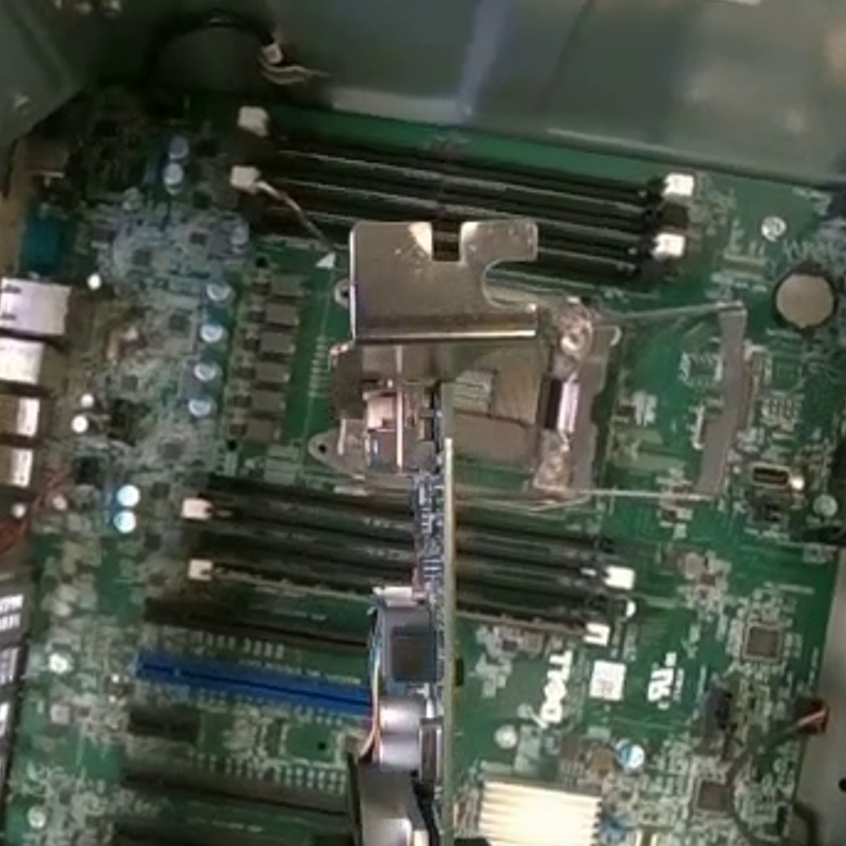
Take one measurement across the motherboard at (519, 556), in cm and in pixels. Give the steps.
Real size ≈ 28.7 cm
Edges: (34, 522), (831, 579)
Size in pixels = sqrt((831 - 34)^2 + (579 - 522)^2) = 799 px
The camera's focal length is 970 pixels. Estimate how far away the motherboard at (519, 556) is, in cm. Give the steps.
Distance from the camera = focal length * real size / size in pixels = 970 * 28.7 / 799 = 34.8 cm
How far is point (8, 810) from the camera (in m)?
0.361
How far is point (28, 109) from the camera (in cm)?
28.5
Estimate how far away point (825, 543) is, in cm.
34.2
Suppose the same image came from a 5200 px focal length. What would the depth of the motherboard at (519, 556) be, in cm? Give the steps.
Distance from the camera = focal length * real size / size in pixels = 5200 * 28.7 / 799 = 186.8 cm
